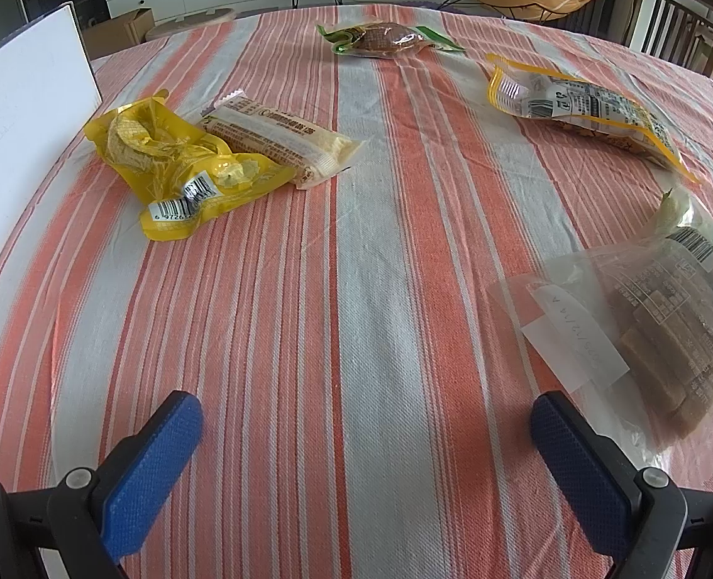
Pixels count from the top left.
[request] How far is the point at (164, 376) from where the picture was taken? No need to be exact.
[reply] 12 centimetres
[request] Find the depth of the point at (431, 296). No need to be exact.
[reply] 14 centimetres
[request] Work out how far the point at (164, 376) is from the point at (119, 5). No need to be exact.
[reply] 302 centimetres
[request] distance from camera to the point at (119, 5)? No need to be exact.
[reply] 176 centimetres
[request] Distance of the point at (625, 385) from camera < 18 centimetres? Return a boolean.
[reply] true
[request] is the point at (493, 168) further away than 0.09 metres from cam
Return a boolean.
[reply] true
